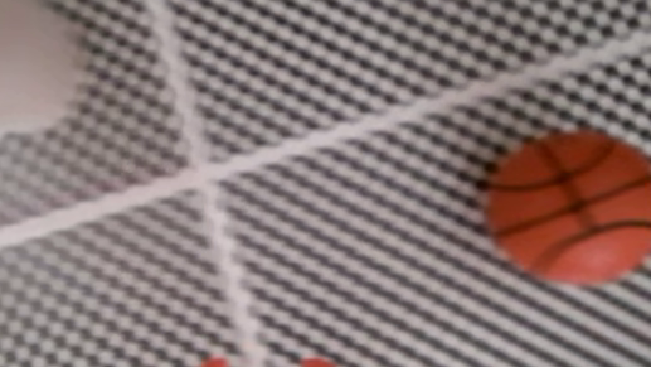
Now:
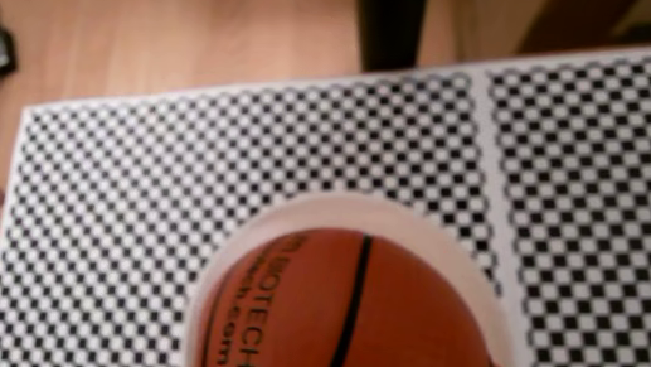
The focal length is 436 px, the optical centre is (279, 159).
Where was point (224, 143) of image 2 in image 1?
out of view
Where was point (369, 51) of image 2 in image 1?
out of view
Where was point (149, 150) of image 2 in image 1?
out of view
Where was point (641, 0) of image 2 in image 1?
out of view
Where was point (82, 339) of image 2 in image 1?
out of view
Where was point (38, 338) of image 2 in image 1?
out of view
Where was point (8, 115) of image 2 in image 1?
out of view
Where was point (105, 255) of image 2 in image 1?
out of view
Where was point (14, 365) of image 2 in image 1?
out of view
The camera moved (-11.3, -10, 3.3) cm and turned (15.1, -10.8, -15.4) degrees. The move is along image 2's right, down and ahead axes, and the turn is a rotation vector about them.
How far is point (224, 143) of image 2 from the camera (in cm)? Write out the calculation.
In image 1: out of view, so can't triangulate
Depth ≈ 24.5 cm
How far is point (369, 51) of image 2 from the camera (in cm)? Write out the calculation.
In image 1: out of view, so can't triangulate
Depth ≈ 23.7 cm
